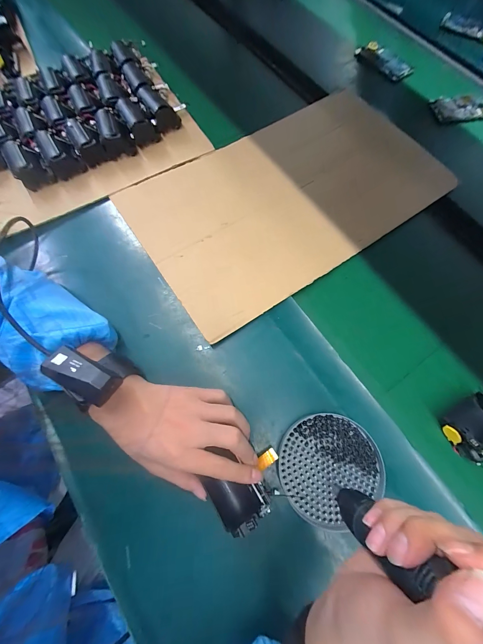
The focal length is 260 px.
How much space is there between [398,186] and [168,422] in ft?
2.013

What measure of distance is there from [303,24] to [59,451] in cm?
115.2

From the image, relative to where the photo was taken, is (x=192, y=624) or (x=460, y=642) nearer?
(x=460, y=642)

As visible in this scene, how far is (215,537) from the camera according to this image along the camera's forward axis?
0.982ft

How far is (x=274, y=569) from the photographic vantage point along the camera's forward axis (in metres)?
0.280

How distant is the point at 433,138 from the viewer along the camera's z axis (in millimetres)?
533

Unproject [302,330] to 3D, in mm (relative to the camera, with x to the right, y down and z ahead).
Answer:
(83, 12, 352)

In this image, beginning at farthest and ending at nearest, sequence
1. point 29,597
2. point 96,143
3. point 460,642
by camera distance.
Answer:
point 96,143
point 29,597
point 460,642

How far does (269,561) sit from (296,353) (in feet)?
0.772

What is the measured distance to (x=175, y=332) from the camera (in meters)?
0.362

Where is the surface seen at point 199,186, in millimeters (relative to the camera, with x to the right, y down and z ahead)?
(-75, -244, 465)

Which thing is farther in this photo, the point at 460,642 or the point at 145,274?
the point at 145,274

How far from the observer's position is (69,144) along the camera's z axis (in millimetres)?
441

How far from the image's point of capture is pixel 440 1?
720mm

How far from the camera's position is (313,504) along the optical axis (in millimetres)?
283

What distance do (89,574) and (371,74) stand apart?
1.044 meters

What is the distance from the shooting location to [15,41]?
21.80 inches

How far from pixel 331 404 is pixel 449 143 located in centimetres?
58.1

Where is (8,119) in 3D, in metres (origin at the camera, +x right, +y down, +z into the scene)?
(-0.405, -0.352, 0.448)

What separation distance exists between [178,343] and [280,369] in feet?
0.475

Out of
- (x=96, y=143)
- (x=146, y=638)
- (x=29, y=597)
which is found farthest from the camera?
(x=96, y=143)

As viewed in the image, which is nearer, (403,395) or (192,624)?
(192,624)

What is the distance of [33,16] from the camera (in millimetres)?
643
